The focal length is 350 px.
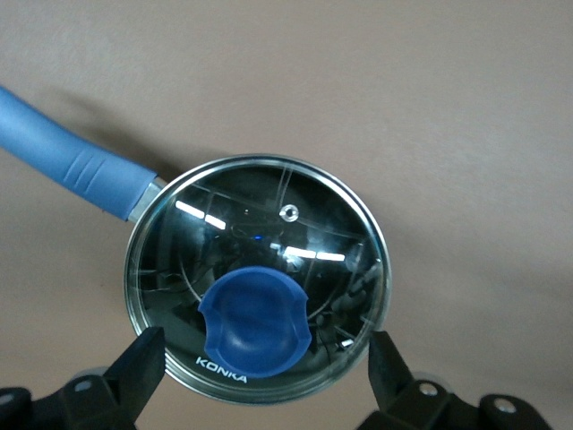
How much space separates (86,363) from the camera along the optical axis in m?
0.319

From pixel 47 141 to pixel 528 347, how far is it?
42.5 centimetres

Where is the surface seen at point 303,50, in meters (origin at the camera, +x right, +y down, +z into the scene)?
(0.011, -0.136, 0.278)

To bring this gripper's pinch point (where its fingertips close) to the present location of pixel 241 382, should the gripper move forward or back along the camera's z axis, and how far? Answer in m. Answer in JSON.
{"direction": "forward", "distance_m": 0.072}

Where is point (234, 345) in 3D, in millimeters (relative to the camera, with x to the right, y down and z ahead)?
(-28, 64, 176)

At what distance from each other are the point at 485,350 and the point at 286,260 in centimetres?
24.2

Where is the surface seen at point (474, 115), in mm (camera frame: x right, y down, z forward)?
(156, -88, 291)

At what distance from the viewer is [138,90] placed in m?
0.278

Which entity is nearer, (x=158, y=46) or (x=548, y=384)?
(x=158, y=46)

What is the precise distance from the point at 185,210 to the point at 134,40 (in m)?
0.160

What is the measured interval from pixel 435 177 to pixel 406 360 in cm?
17.2

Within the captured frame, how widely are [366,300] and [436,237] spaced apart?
4.78 inches

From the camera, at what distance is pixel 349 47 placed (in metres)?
0.279

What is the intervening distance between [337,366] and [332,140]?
176 millimetres

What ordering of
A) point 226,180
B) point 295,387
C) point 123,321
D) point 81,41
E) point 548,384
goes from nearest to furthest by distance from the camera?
point 226,180 < point 295,387 < point 81,41 < point 123,321 < point 548,384

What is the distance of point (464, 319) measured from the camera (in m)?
0.323

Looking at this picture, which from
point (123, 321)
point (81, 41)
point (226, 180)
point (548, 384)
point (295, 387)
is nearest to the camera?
point (226, 180)

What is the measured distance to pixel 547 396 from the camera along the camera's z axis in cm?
33.9

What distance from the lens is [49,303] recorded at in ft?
1.008

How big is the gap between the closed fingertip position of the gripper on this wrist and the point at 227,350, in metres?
0.023

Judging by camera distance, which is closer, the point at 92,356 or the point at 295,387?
the point at 295,387

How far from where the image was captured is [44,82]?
274 millimetres

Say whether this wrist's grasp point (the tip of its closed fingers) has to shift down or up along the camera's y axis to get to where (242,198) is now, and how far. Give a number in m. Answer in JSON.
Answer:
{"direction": "up", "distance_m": 0.075}

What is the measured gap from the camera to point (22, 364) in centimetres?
31.6

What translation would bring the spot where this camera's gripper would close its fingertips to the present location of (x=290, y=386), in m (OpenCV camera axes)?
(0.011, 0.052, 0.071)

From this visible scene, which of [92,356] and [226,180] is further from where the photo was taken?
[92,356]

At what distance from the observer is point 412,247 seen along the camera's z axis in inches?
12.18
